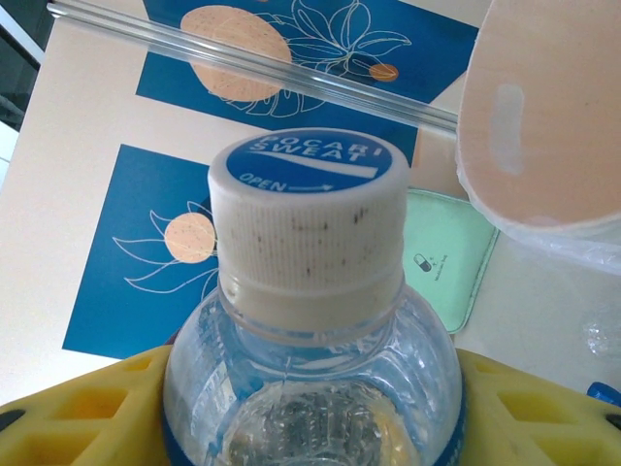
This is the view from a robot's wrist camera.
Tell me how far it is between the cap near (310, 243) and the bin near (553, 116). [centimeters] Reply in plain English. My estimate is 33.5 centimetres.
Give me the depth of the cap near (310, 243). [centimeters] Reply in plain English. Roughly 6.5 centimetres from the viewpoint.
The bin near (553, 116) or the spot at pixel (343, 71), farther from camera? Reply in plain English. The spot at pixel (343, 71) is further.
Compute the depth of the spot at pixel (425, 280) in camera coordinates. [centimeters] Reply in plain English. About 70.5 centimetres.
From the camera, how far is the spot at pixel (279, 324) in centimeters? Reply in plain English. 7.1 centimetres.
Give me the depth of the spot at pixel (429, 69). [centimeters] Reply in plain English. The spot at pixel (429, 69) sits about 72.8 centimetres away.
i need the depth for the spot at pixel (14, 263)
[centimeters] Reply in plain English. Maybe 74.4 centimetres.
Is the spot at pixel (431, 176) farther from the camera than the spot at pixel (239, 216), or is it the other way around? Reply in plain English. The spot at pixel (431, 176) lies farther out.
